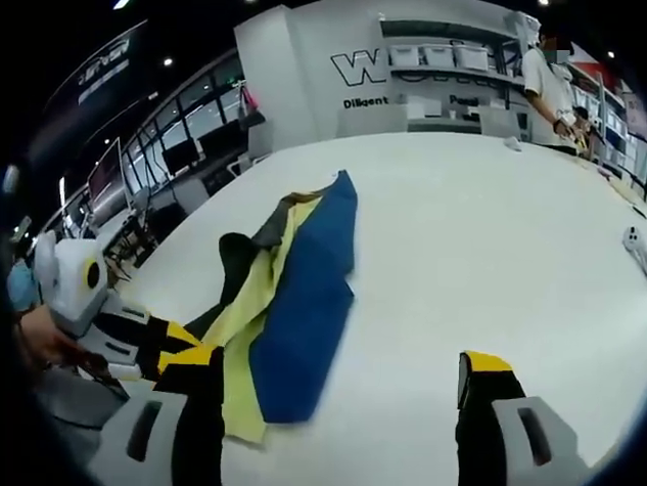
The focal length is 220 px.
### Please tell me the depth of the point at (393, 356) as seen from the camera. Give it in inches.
6.0 in

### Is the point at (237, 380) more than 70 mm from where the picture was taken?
yes

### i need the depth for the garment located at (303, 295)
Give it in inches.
8.2 in

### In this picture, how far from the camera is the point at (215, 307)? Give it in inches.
9.7 in

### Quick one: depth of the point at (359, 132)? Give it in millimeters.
1201 mm

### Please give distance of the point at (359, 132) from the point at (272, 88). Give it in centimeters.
177.1 cm

